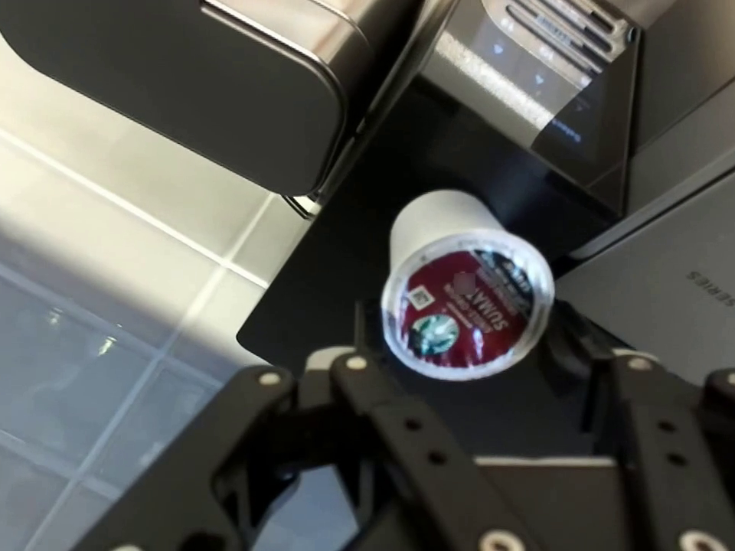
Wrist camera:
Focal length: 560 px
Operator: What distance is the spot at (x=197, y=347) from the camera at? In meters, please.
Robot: ~0.458 m
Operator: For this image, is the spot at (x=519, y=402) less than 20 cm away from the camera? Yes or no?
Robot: no
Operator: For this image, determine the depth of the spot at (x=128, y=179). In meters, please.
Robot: ~0.508 m
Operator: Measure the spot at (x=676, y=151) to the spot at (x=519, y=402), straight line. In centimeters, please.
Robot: ~15.1 cm
